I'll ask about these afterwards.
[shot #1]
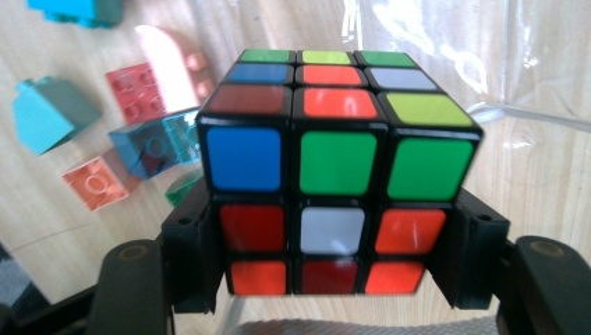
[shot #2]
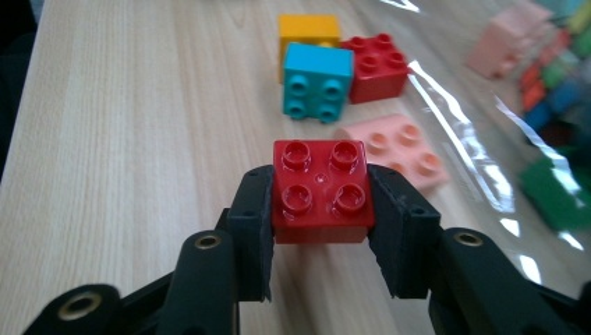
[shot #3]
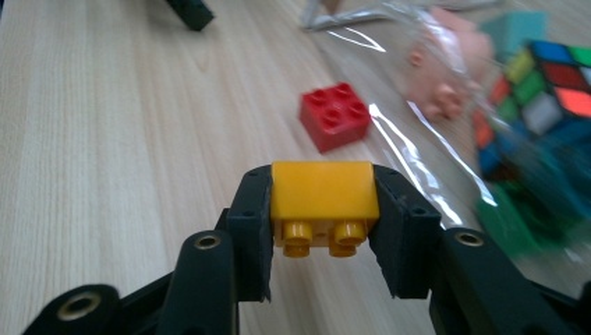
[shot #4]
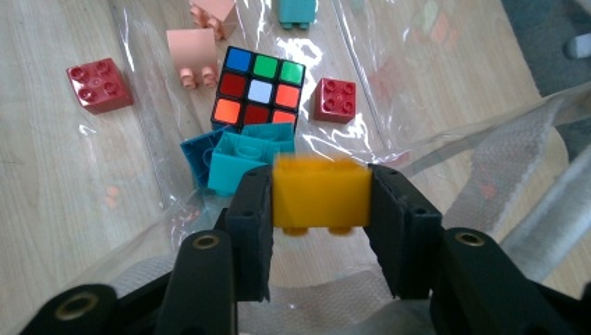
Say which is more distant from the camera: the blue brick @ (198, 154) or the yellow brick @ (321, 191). the blue brick
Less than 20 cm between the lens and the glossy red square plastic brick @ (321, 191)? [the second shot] yes
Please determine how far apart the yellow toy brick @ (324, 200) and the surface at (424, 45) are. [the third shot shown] 14.2 cm
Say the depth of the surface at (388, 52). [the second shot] 16.6 cm
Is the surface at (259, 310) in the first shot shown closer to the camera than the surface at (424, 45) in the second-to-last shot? no
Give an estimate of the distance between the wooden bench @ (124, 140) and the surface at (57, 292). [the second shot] 7.1 cm
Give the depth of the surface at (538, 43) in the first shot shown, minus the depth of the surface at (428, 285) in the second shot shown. 13.2 cm
